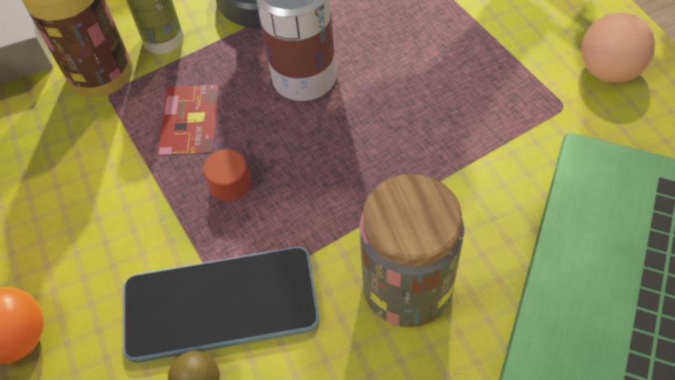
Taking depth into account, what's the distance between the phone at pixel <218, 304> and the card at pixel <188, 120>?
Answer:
209 mm
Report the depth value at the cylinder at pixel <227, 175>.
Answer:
638 mm
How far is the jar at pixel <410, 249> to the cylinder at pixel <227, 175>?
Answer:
221 mm
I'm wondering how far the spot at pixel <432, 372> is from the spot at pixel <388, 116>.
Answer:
259 mm
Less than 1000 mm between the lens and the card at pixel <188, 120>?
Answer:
Yes
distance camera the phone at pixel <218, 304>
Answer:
594 mm
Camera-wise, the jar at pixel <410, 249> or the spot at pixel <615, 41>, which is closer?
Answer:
The jar at pixel <410, 249>
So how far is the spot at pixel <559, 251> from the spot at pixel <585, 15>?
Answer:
299 mm
